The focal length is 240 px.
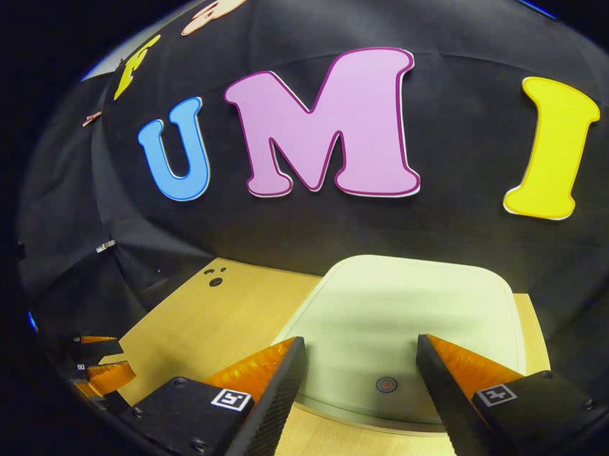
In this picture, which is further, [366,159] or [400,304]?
[366,159]

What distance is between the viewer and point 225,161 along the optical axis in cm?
47.9

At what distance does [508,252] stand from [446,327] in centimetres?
33.0

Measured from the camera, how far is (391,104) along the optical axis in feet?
0.91

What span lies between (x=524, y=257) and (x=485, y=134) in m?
0.30

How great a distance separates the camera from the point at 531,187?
0.23 meters

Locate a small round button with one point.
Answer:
[386, 384]

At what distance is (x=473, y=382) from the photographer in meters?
0.06

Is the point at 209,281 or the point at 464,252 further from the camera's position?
the point at 209,281

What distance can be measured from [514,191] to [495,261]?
0.624ft

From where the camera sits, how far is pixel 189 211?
66.5cm

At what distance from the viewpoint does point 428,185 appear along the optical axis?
32.8cm

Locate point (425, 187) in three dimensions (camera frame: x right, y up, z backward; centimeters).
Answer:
(18.9, 7.8, -33.2)

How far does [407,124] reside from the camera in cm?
28.4

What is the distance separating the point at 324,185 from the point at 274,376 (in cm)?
36.8

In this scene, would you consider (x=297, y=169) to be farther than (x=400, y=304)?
Yes

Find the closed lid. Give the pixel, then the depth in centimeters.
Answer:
(399,324), 16.8 centimeters

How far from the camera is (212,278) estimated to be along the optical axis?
0.77 meters

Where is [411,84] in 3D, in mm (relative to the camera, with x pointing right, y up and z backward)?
(132, 238, -245)
